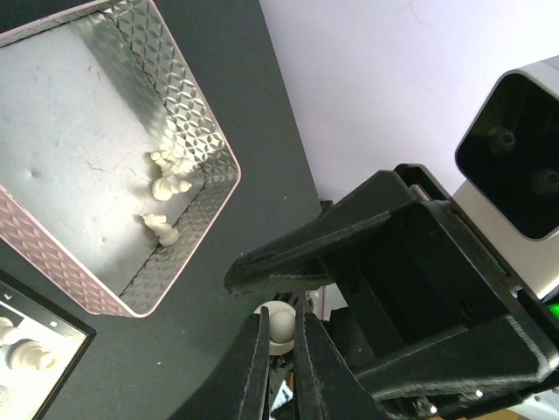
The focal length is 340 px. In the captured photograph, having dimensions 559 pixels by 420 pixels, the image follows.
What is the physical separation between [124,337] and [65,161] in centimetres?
13.7

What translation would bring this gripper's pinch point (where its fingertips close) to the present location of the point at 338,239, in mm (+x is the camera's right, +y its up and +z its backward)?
(20, 23, -27)

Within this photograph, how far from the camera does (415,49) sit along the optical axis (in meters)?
0.505

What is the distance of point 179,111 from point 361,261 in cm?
22.4

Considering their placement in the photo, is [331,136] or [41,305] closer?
[41,305]

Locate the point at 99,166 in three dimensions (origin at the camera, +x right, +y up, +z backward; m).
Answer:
(-0.135, 0.034, -0.251)

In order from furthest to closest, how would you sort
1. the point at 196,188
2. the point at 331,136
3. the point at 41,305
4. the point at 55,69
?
the point at 331,136
the point at 196,188
the point at 55,69
the point at 41,305

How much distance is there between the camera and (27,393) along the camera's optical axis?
190mm

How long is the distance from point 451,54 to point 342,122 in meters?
0.191

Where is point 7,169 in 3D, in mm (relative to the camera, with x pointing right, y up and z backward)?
(-161, 25, -199)

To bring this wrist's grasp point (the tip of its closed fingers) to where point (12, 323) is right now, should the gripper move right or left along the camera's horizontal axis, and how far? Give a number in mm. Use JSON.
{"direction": "left", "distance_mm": 148}

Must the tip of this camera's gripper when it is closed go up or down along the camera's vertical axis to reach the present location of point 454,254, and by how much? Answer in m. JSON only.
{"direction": "up", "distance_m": 0.018}

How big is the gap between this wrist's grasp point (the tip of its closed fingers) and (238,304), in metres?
0.313

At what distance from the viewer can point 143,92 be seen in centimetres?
29.2

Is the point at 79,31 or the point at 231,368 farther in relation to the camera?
the point at 79,31

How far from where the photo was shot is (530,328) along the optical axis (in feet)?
0.352

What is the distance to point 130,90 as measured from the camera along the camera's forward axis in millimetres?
280

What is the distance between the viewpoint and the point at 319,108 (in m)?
0.607

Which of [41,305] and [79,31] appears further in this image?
[79,31]

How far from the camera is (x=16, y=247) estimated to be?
19.6 cm

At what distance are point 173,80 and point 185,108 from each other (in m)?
0.024

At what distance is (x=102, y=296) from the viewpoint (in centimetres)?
20.4

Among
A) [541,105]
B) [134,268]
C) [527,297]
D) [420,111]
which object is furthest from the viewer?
[420,111]

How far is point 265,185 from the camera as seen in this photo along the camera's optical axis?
0.469 meters

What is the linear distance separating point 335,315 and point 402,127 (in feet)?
1.109

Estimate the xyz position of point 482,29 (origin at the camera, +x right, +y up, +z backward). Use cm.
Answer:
(27.5, 25.0, -46.3)

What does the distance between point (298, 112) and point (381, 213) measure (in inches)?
20.82
